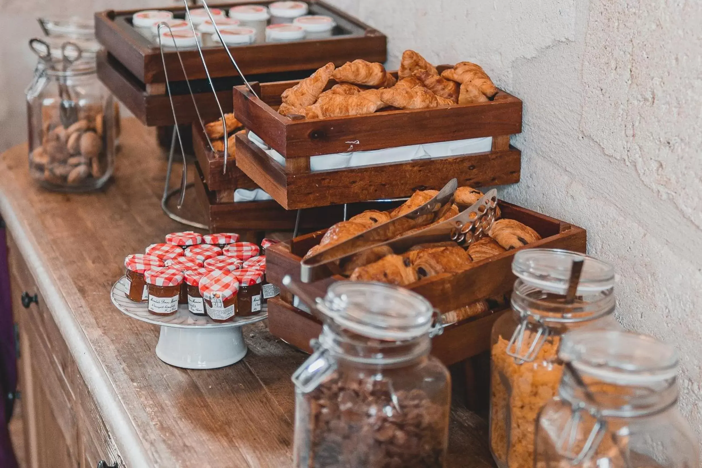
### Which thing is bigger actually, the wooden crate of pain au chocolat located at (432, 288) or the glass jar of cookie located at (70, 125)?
the wooden crate of pain au chocolat

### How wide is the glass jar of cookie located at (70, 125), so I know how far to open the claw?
0.14 m

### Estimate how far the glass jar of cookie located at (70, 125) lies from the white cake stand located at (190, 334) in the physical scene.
0.69 m

